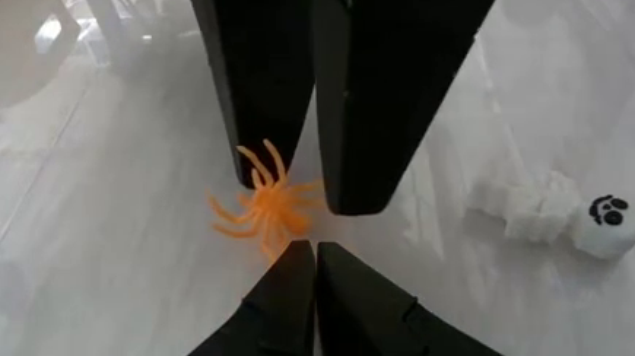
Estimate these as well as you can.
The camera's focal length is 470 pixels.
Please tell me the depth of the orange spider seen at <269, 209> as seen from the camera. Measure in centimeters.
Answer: 11.6 cm
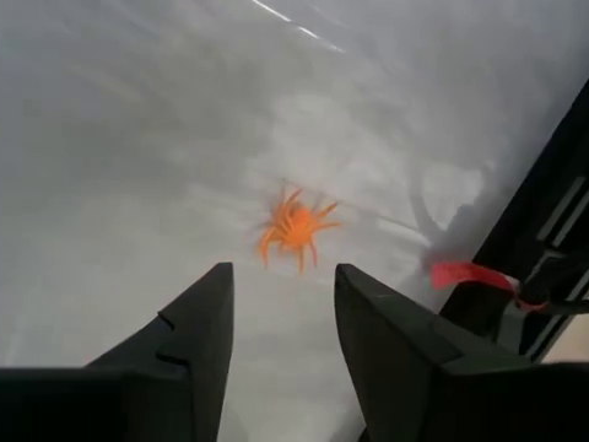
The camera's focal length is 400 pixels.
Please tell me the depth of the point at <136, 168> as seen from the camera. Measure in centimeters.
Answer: 12.1 cm
